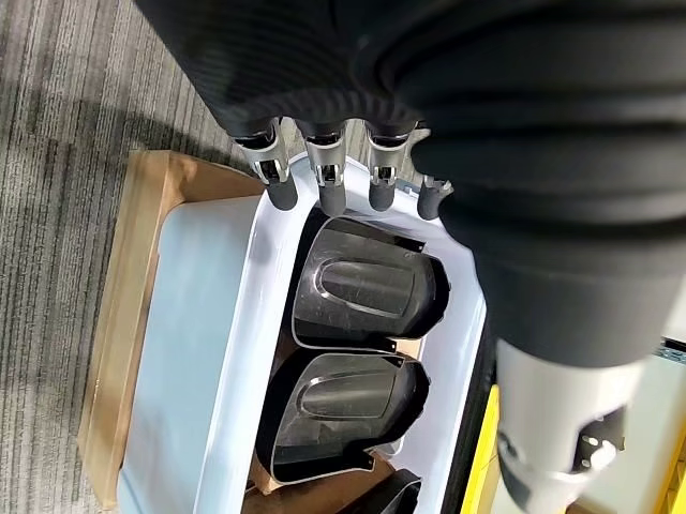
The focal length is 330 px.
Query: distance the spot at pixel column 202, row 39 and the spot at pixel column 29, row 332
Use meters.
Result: Roughly 0.607 meters
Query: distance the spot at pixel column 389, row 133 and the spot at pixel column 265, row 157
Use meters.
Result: Roughly 0.049 meters
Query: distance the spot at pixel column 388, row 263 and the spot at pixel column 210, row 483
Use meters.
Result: Roughly 0.267 meters
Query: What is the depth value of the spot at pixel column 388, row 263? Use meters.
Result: Roughly 0.389 meters
